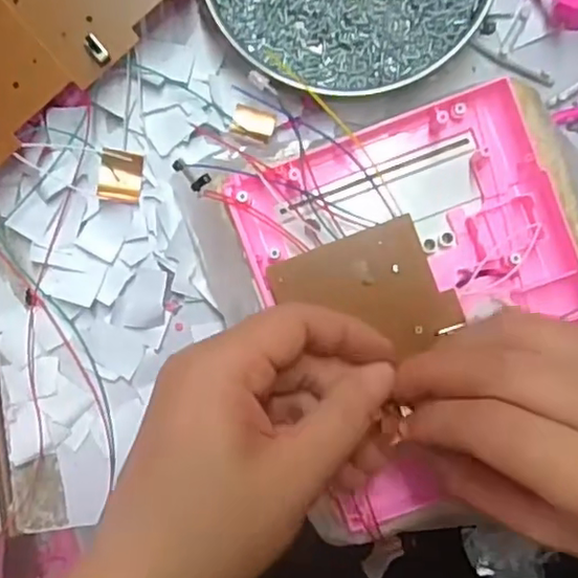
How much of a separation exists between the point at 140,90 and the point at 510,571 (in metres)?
0.288

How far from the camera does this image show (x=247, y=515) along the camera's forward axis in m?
0.204

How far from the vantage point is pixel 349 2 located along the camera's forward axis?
1.046ft

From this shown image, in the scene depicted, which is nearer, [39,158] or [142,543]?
[142,543]

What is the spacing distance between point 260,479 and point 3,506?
0.181 m

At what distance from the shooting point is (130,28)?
0.301 metres

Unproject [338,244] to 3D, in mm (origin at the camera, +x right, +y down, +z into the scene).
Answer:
(22, -19, 288)

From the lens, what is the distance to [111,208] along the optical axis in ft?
1.065

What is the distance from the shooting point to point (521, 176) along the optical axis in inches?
11.33

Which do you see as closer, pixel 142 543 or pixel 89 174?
pixel 142 543

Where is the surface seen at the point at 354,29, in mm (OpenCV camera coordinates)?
(31, -124, 319)

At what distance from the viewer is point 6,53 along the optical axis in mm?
294

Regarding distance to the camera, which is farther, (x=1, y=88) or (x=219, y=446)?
(x=1, y=88)

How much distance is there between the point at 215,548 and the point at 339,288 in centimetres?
12.8

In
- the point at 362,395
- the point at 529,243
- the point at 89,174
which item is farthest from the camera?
the point at 89,174

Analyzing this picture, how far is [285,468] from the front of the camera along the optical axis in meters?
0.210

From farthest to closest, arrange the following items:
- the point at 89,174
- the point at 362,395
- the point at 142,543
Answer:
the point at 89,174, the point at 362,395, the point at 142,543

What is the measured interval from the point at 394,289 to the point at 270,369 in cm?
8.6

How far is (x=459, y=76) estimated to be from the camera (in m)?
0.328

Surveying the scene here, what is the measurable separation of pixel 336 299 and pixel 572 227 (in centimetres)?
10.5

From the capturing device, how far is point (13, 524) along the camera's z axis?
325mm

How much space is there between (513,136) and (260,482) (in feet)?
0.606

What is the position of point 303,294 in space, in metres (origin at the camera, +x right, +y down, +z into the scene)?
(0.006, 0.003, 0.288)
